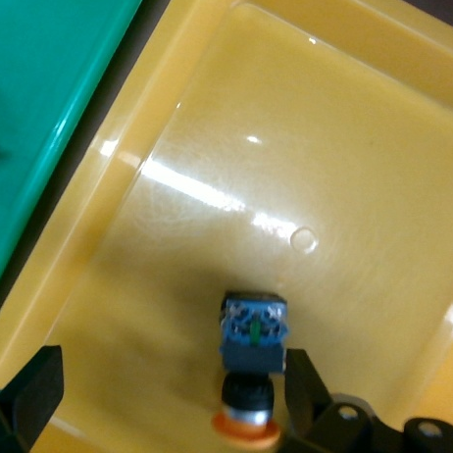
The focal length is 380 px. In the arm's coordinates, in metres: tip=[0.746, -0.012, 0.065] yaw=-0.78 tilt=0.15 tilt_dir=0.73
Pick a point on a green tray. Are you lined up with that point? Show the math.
Green tray: pixel (28, 48)
Going straight down, the gripper lands at: (182, 321)
Gap right in the picture ≈ -0.092 m
Gap up in the picture ≈ 0.167 m
Picture right, in the arm's axes = (cos(yaw), sin(yaw)) = (cos(-0.78), sin(-0.78)) = (0.711, -0.703)
Picture up, in the arm's axes = (-sin(yaw), cos(yaw)) = (0.703, 0.711)
Move = gap right × picture right + gap up × picture up = -0.092 × (0.711, -0.703) + 0.167 × (0.703, 0.711) = (0.052, 0.183) m
Goal = tip + move = (0.746, -0.012) + (0.052, 0.183) = (0.798, 0.171) m
Distance to move = √(0.052² + 0.183²) = 0.190 m
Lined up (within 0.02 m)? 0.190 ≥ 0.02, so no
